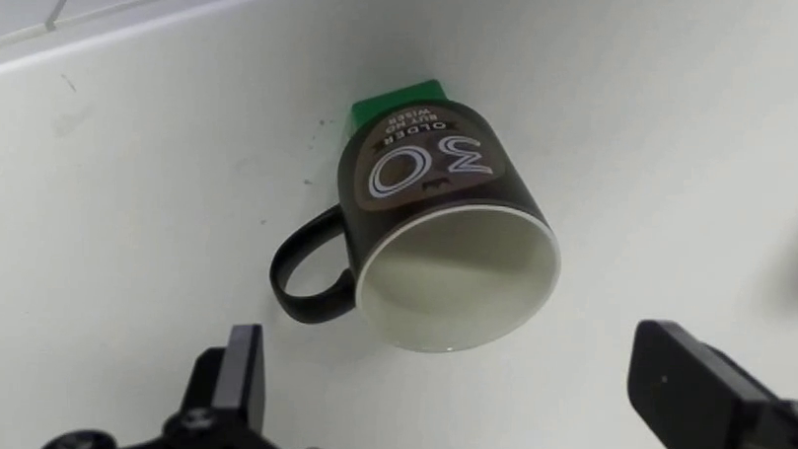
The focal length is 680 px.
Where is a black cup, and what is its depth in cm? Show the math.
Location: (475, 270)
Endpoints: (338, 184), (534, 313)
Span in the image = √((534 − 338)² + (313 − 184)²) = 235 px
Physical span ≈ 11.1 cm
Depth = focal length × physical span / span in the image = 680 × 11.1 / 235 = 32.1 cm
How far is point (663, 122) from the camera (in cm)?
40.6
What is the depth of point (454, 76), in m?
0.377
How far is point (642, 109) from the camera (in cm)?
39.9
